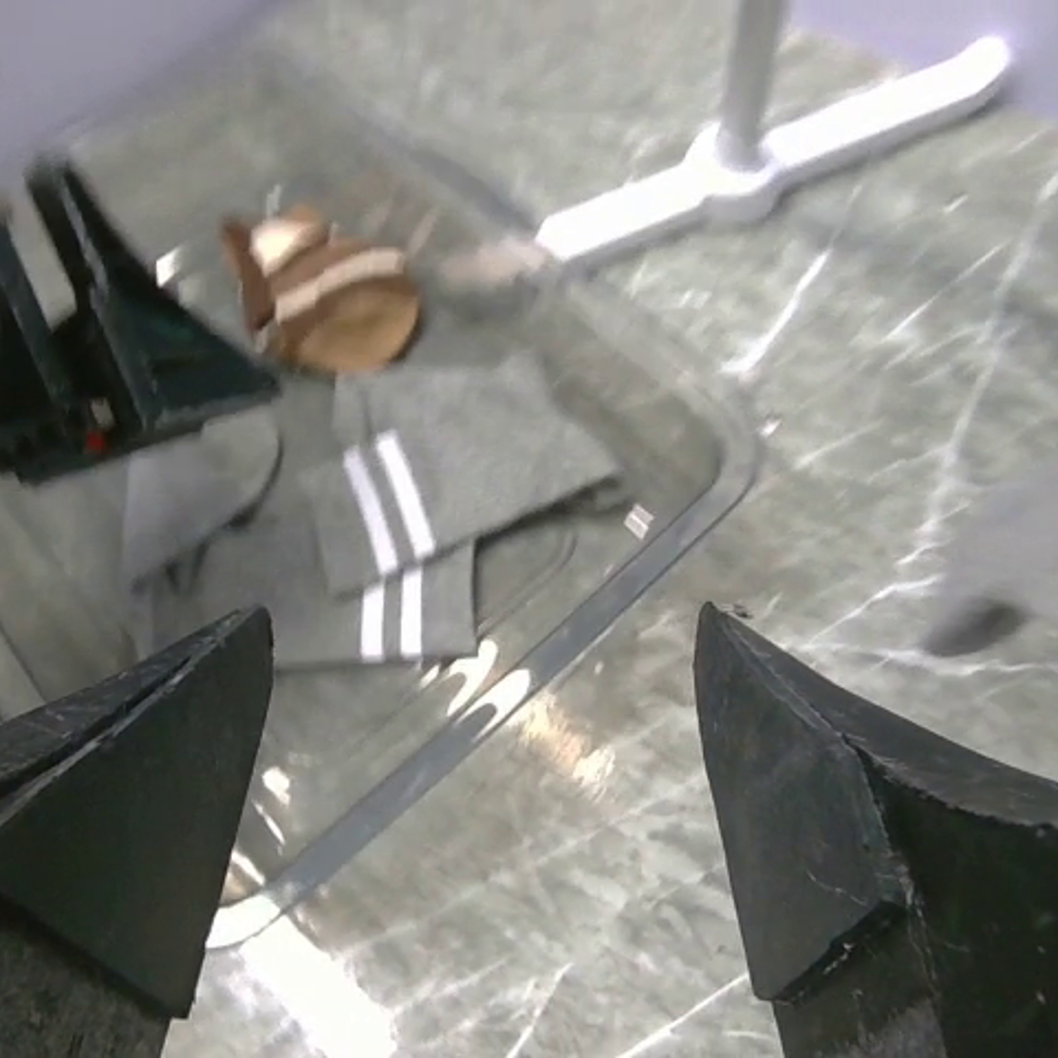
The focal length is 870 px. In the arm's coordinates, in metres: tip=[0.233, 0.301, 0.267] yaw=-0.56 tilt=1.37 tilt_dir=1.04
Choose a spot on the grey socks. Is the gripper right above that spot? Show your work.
Grey socks: at (393, 519)
Where the gripper would land: (577, 847)
Offset right in the picture ≈ -0.087 m
Offset up in the picture ≈ 0.154 m
Picture right, in the arm's axes = (cos(yaw), sin(yaw)) = (cos(-0.56), sin(-0.56)) = (0.847, -0.531)
Picture up, in the arm's axes = (-sin(yaw), cos(yaw)) = (0.531, 0.847)
Move = offset right · picture right + offset up · picture up = -0.087 · (0.847, -0.531) + 0.154 · (0.531, 0.847) = (0.008, 0.177) m
New position = tip + move = (0.233, 0.301) + (0.008, 0.177) = (0.241, 0.478) m
Distance to move = √(0.008² + 0.177²) = 0.177 m
Lined up (within 0.02 m)? 0.177 ≥ 0.02, so no
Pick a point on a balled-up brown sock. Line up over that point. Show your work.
Balled-up brown sock: at (327, 309)
Where the gripper would land: (577, 847)
Offset right in the picture ≈ -0.131 m
Offset up in the picture ≈ 0.285 m
Picture right, in the arm's axes = (cos(yaw), sin(yaw)) = (cos(-0.56), sin(-0.56)) = (0.847, -0.531)
Picture up, in the arm's axes = (-sin(yaw), cos(yaw)) = (0.531, 0.847)
Move = offset right · picture right + offset up · picture up = -0.131 · (0.847, -0.531) + 0.285 · (0.531, 0.847) = (0.040, 0.311) m
New position = tip + move = (0.233, 0.301) + (0.040, 0.311) = (0.273, 0.612) m
Distance to move = √(0.040² + 0.311²) = 0.314 m
Lined up before the move (within 0.02 m)? 0.314 ≥ 0.02, so no
